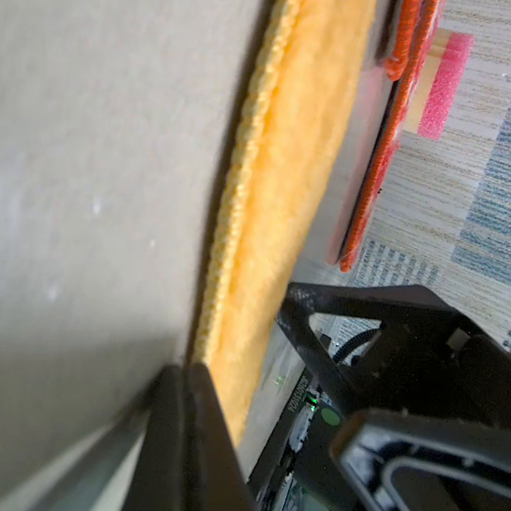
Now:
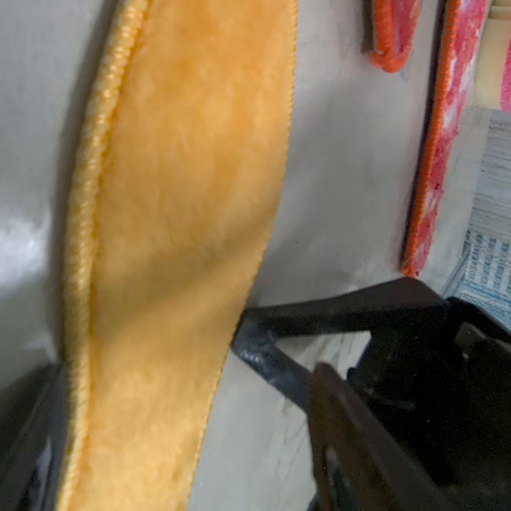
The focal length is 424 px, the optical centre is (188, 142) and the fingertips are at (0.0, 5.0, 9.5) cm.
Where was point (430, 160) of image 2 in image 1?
[377, 168]
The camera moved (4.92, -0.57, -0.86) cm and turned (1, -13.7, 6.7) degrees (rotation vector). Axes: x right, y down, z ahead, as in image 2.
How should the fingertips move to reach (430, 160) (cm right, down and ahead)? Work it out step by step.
In image 1: (377, 168)
Lens distortion: small
With the camera's turn undone = (377, 168) rotated by (-1, 13.7, -6.7) degrees = (519, 148)
Shift in x = 519 - 430 = 89 px
Pixels from centre = 519 - 188 = 331 px
Depth = (focal length * move right - pixels from centre * move ahead) / shift = (424 * 4.92 - 331 * (-0.86)) / 89 = (2086.08 - (-284.66)) / 89 = 2370.74 / 89 = 26.6 cm
Right of the camera = (x - centre x) * depth / focal length = (430 - 188) * 26.6 / 424 = 15.2 cm
Down from the camera = (y - centre y) * depth / focal length = (160 - 142) * 26.6 / 424 = 1.1 cm
From the fingertips = (right, down, depth) - fingertips = (15.2, 1.1, 26.6) - (0.0, 5.0, 9.5) = (15.2, -3.9, 17.1) cm
Is that point where the fingertips would close? no
